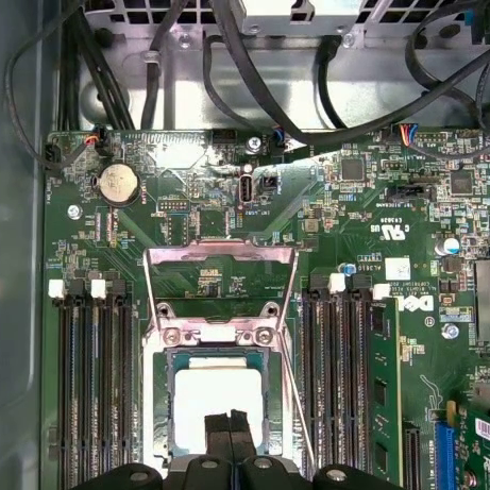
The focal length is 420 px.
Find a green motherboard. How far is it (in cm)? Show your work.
Location: (352, 243)
Edges: (42, 313), (476, 320)
Span in pixels = √((476 − 42)² + (320 − 313)²) = 434 px
Actual span ≈ 22.5 cm
Depth = focal length × actual span ÷ span in pixels = 420 × 22.5 ÷ 434 = 21.8 cm
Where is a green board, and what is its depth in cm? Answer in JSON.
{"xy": [336, 206], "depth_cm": 22.1}
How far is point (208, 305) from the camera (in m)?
0.218
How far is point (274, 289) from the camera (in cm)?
21.9
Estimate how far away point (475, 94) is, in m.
0.217
